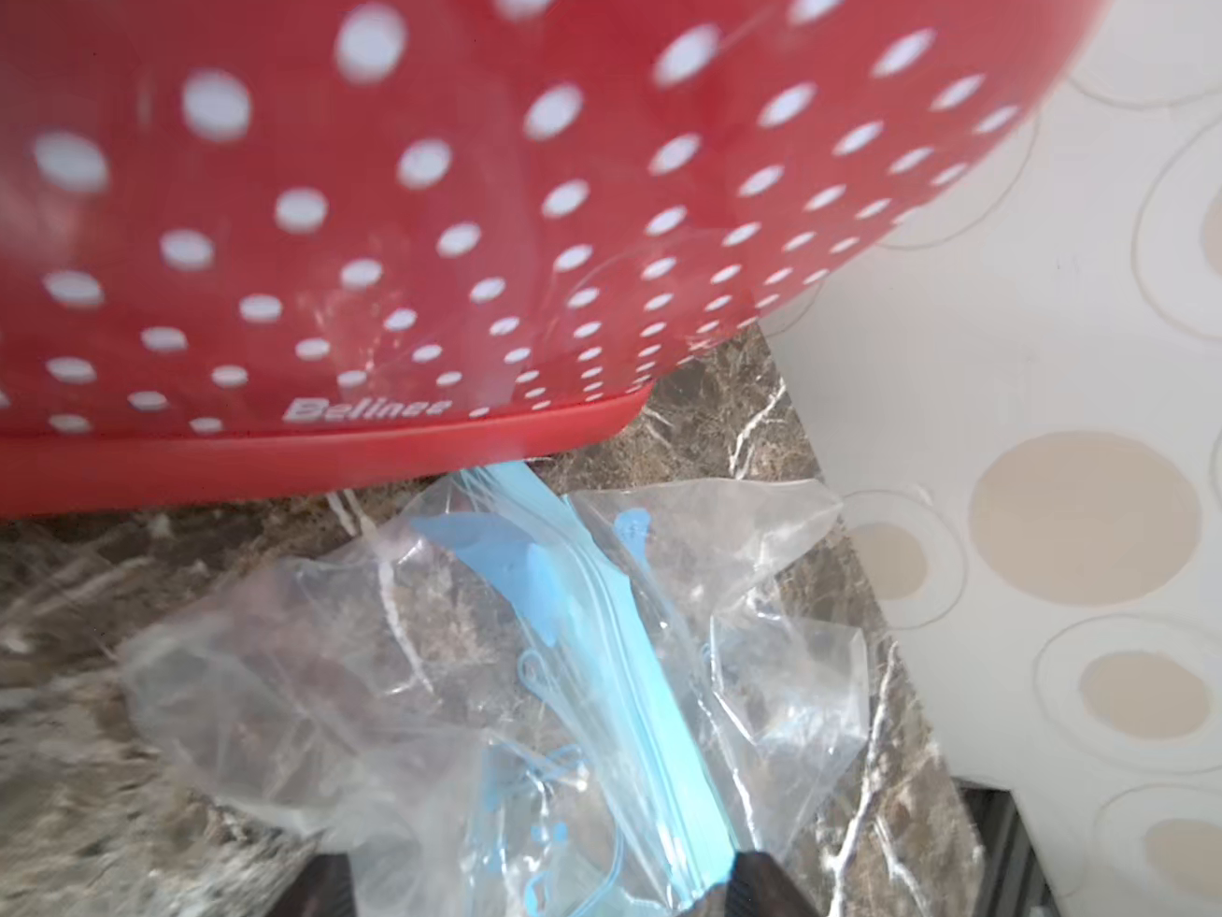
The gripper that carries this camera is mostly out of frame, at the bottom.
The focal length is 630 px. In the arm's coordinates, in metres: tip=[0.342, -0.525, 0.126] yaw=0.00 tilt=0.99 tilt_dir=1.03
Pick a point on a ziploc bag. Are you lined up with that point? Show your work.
Ziploc bag: at (530, 695)
Going straight down, the gripper lands at: (305, 837)
Error right in the picture ≈ 0.075 m
Error up in the picture ≈ 0.039 m
Picture right, in the arm's axes = (cos(yaw), sin(yaw)) = (cos(0.00), sin(0.00)) = (1.000, 0.000)
Picture up, in the arm's axes = (-sin(yaw), cos(yaw)) = (0.000, 1.000)
Move = error right × picture right + error up × picture up = 0.075 × (1.000, 0.000) + 0.039 × (0.000, 1.000) = (0.075, 0.039) m
New position = tip + move = (0.342, -0.525) + (0.075, 0.039) = (0.417, -0.486) m
Distance to move = √(0.075² + 0.039²) = 0.085 m
Lined up (within 0.02 m)? 0.085 ≥ 0.02, so no
